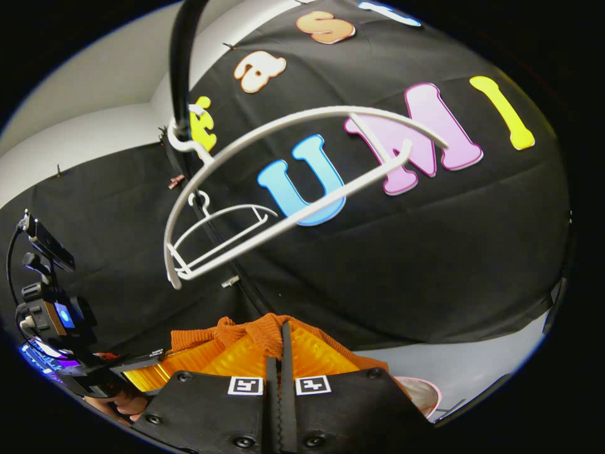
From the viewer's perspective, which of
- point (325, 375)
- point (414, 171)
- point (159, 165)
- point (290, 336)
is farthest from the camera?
point (159, 165)

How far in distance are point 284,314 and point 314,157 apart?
2.940ft

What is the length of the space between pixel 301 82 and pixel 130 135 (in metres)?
1.367

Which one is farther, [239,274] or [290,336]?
[239,274]

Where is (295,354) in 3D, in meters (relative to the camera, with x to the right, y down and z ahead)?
(-0.001, 0.079, 0.091)

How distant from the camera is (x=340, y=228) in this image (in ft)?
2.276

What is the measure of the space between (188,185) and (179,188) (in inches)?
38.60

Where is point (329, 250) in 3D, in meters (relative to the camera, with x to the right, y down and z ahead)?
(0.102, 0.100, 0.750)

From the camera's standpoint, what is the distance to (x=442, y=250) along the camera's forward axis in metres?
0.554

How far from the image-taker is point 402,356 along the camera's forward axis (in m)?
0.890

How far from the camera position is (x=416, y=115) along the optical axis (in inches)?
17.10

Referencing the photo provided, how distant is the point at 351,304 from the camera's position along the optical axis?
807 millimetres

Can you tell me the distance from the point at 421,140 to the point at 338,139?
262mm

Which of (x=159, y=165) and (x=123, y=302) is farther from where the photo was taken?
(x=159, y=165)

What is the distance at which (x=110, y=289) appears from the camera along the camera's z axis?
566 millimetres

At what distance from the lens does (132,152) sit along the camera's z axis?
0.824 meters

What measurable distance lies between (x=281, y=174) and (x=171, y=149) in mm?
781

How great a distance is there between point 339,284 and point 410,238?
14.17 inches

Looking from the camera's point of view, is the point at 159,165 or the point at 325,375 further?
the point at 159,165

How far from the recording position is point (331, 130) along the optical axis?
22.40 inches

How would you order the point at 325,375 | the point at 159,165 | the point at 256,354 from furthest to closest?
the point at 159,165, the point at 256,354, the point at 325,375

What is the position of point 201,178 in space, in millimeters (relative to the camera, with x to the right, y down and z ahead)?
(-106, -60, 190)

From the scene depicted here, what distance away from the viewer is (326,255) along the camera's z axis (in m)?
0.765
